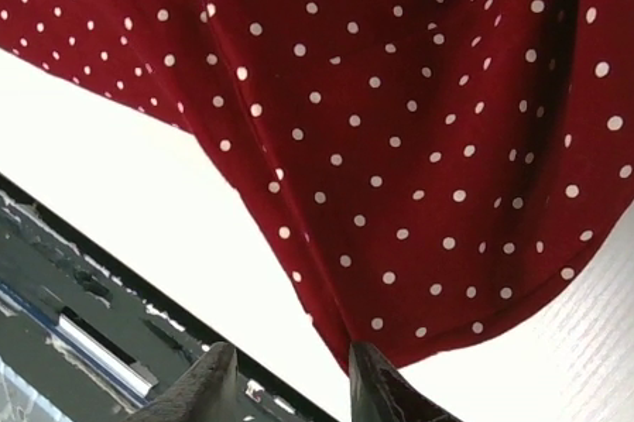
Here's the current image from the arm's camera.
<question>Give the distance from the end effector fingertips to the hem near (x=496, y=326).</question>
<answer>about 0.065 m</answer>
